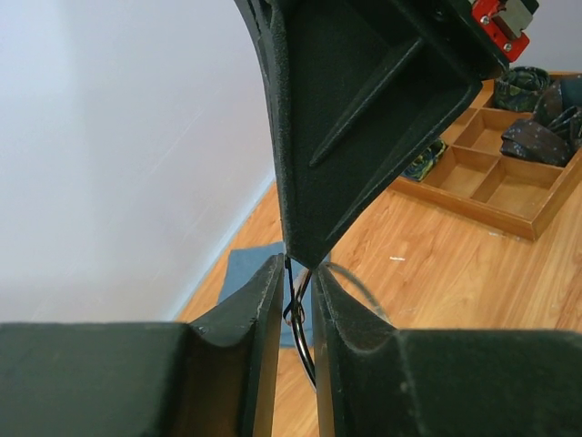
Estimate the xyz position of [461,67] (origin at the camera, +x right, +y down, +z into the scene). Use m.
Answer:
(0.049, -0.045, 0.104)

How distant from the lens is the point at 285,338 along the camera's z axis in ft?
1.940

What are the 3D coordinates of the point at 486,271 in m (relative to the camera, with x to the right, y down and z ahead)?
(0.261, 0.068, 0.483)

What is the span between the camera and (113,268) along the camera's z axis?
72.3 cm

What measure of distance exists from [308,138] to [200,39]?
730 mm

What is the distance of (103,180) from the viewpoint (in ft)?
2.213

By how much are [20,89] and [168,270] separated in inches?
16.90

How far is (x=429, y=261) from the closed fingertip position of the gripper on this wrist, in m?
0.440

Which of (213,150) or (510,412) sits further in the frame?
(213,150)

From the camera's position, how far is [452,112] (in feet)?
0.364

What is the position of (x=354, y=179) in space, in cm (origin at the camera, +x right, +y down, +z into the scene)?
(1.9, -1.4, 12.0)

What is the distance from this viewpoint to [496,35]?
0.095m

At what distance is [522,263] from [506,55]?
449mm

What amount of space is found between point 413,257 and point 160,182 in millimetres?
523

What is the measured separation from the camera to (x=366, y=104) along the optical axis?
4.34 inches

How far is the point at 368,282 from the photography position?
1.895 feet

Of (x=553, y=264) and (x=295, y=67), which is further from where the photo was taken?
(x=553, y=264)

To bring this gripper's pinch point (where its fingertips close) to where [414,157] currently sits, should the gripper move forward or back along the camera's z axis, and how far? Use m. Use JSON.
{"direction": "back", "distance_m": 0.031}

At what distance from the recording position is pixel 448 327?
471 millimetres

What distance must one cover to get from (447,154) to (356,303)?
552mm

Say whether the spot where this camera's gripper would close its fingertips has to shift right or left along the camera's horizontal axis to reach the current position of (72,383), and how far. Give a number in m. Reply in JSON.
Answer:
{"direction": "left", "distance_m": 0.019}

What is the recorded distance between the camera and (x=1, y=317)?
24.48 inches

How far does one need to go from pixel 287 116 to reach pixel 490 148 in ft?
1.902

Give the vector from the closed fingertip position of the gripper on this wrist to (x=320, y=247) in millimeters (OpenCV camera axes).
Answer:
(9, -10, -24)

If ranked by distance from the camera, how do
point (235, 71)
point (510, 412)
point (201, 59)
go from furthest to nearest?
point (235, 71) > point (201, 59) > point (510, 412)

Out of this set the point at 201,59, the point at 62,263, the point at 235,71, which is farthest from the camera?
the point at 235,71
